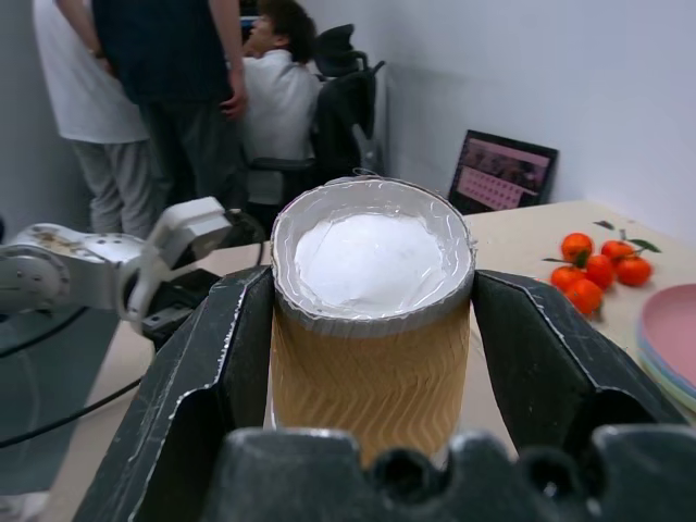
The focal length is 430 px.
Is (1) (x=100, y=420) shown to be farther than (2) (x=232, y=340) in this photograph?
Yes

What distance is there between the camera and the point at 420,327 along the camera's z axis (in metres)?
0.092

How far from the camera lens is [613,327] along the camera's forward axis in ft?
1.541

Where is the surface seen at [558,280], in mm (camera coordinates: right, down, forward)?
(258, 24, 509)

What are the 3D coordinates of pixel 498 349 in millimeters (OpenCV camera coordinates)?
(33, 19, 91)

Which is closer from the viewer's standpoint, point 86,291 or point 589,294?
point 86,291

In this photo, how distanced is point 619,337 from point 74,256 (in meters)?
0.520

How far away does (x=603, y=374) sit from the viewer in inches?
2.39

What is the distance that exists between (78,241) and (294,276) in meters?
0.305

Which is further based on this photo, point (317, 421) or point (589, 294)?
point (589, 294)

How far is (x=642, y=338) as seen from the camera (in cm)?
40.0

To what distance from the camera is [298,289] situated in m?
0.099

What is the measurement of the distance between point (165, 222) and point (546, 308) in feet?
0.888

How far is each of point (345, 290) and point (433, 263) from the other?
0.076ft

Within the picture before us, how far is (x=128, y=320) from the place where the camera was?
0.331 meters

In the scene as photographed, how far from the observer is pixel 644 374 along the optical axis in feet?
0.204

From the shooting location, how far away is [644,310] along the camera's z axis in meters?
0.441
